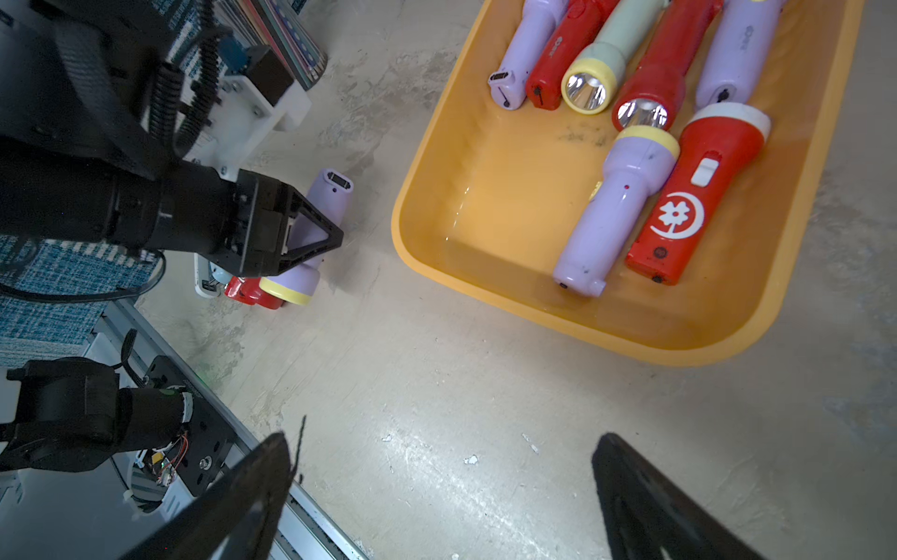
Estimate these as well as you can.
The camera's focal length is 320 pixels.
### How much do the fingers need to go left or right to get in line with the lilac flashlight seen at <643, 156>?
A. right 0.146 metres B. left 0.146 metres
A.

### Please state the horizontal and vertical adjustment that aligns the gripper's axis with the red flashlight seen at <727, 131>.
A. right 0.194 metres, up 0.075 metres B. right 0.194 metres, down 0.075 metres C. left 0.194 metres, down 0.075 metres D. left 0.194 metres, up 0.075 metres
A.

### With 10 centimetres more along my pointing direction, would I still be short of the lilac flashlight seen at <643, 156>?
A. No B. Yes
B.

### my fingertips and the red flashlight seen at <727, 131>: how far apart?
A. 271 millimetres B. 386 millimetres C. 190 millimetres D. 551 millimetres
A.

